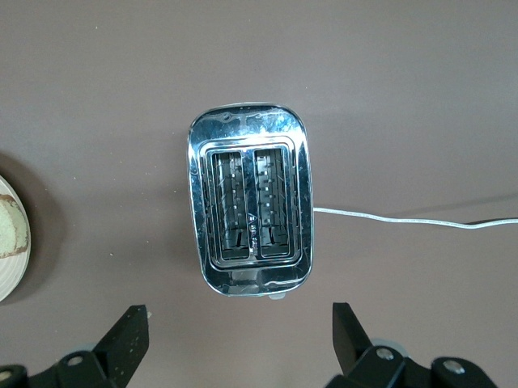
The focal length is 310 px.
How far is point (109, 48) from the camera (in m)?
0.531
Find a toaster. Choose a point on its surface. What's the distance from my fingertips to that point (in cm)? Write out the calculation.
Where the fingertips would meet: at (240, 309), depth ~ 16.4 cm
Toaster: at (249, 203), depth ~ 39.5 cm
Forward = object depth - fingertip depth = 39.5 - 16.4 = 23.1 cm
Right of the fingertips ~ -0.3 cm
Down from the fingertips ~ -5.0 cm
Distance = sqrt(forward**2 + right**2 + down**2) = sqrt(23.1**2 + (-0.3)**2 + (-5.0)**2) = 23.6 cm
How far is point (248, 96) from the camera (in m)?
0.548
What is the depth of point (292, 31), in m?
0.533
